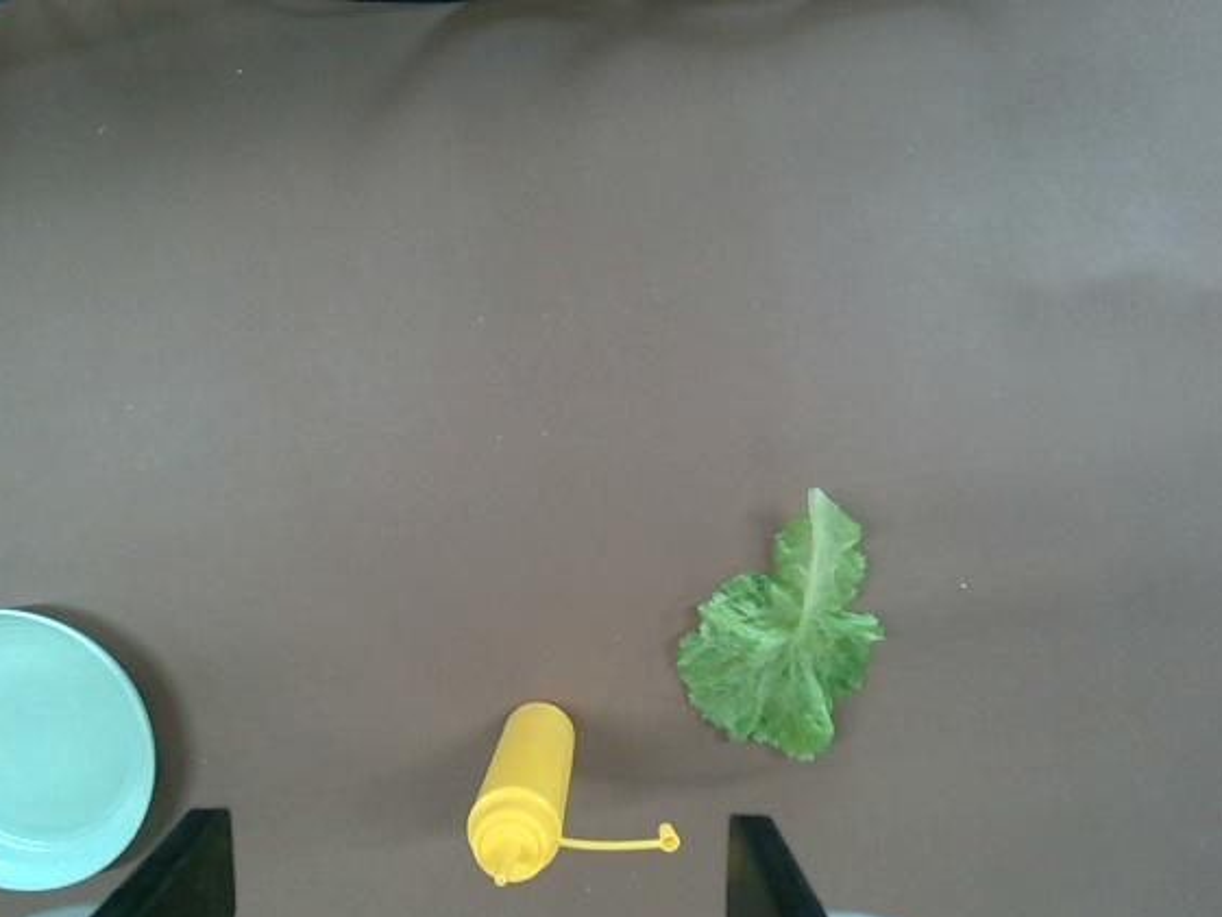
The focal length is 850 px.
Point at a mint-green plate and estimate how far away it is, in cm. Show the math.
Location: (11, 750)
Endpoints: (13, 610), (13, 889)
Size in pixels = 889 - 610 = 279 px
Real size ≈ 19.6 cm
Distance from the camera = focal length × real size / size in pixels = 850 × 19.6 / 279 = 59.7 cm
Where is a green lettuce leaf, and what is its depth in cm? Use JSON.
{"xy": [783, 645], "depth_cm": 52.1}
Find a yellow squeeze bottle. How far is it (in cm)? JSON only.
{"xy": [526, 789], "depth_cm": 42.4}
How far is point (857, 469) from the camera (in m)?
0.521
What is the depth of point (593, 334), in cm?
52.2
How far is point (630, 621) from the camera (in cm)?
54.4
